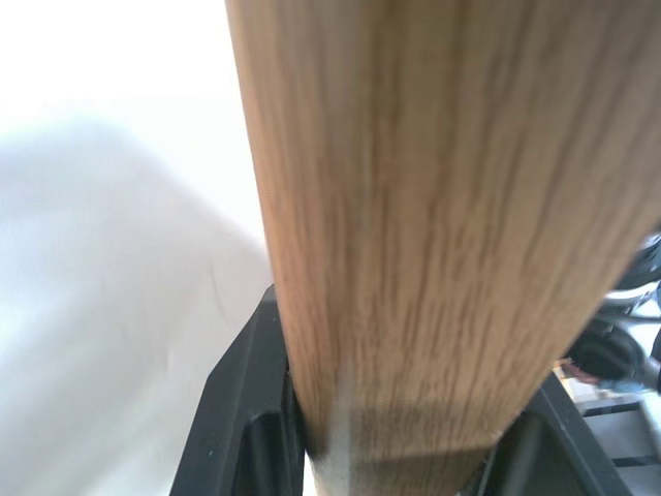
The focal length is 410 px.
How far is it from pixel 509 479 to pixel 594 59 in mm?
56

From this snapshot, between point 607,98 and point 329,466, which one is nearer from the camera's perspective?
point 607,98

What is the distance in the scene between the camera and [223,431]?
0.184ft

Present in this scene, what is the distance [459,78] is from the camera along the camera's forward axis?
0.032m

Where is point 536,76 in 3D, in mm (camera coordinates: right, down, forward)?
(17, -14, 32)

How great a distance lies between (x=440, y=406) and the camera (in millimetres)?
53

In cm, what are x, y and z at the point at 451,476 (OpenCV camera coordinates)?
(1.9, 3.6, 6.3)

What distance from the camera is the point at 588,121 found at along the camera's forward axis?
1.34 inches

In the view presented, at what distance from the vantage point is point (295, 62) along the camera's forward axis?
3.3 cm

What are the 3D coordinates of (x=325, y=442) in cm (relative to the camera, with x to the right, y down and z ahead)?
(0.0, 2.9, 6.2)

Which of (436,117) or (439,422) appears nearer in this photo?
(436,117)

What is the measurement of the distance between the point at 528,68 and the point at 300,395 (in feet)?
0.165

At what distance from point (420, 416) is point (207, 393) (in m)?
0.031

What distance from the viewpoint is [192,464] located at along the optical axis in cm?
5.4

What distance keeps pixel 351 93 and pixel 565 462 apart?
5.4 cm

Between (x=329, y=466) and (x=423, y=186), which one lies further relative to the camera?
(x=329, y=466)

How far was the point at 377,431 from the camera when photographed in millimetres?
56

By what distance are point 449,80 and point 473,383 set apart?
0.037 m

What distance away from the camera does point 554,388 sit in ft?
0.193

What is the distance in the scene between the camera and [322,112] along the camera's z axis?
35 millimetres
